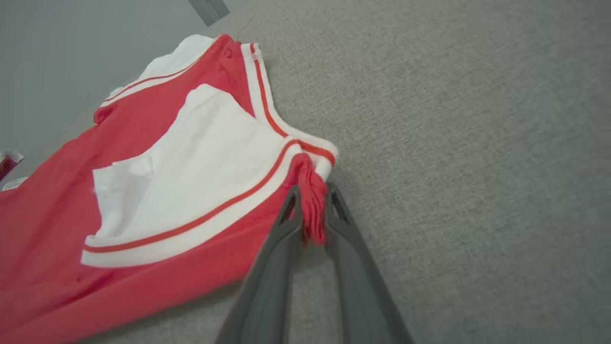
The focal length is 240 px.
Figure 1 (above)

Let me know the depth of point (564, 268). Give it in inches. 3.2 inches
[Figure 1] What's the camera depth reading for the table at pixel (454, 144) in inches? 4.4 inches
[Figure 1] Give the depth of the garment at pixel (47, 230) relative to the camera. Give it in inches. 8.0 inches
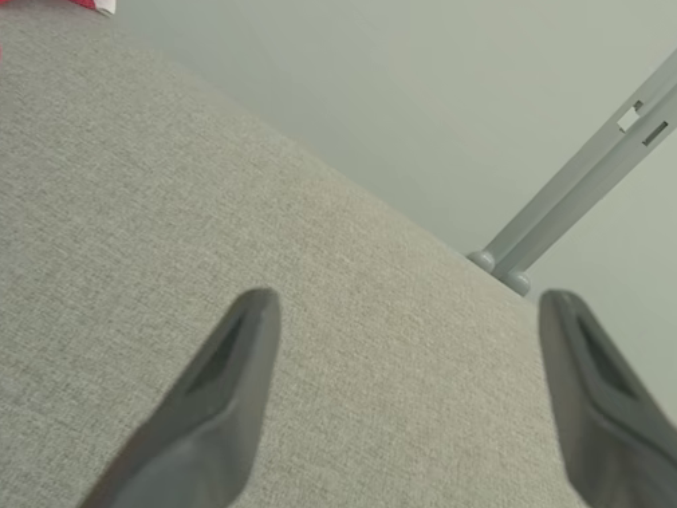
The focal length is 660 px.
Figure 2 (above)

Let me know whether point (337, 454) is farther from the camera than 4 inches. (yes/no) yes
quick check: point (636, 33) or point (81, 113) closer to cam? point (81, 113)
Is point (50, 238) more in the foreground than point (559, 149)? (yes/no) yes
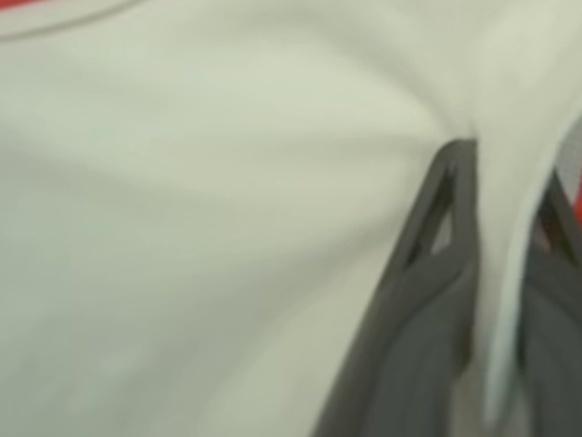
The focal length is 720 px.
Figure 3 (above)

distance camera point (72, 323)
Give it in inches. 4.4 inches
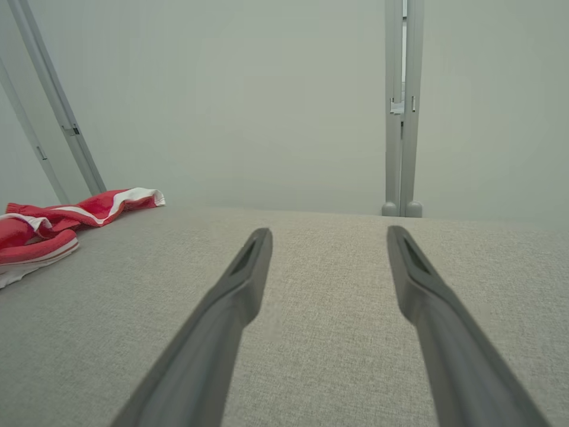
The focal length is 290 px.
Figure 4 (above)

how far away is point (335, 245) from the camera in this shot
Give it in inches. 14.5 inches
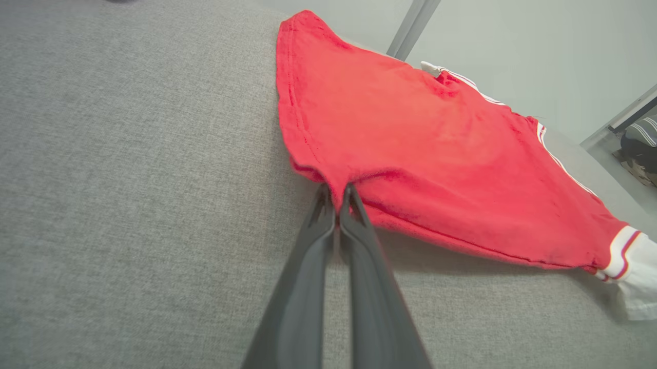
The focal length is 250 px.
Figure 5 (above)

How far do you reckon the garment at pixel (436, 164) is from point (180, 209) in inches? 8.0 inches
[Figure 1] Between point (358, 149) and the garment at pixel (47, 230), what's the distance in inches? 11.1 inches
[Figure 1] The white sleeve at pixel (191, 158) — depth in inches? 6.6 inches
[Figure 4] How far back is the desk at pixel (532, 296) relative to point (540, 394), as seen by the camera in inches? 2.7 inches
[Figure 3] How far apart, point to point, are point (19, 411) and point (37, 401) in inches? 0.1 inches
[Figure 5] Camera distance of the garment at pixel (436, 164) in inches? 8.9 inches
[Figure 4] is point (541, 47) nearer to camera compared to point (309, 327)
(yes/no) no
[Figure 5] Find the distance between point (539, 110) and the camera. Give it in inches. 34.2 inches
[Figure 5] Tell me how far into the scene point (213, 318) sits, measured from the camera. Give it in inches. 4.5 inches
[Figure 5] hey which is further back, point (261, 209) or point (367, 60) point (367, 60)
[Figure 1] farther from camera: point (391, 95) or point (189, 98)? point (189, 98)
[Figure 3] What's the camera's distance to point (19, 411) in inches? 4.5 inches
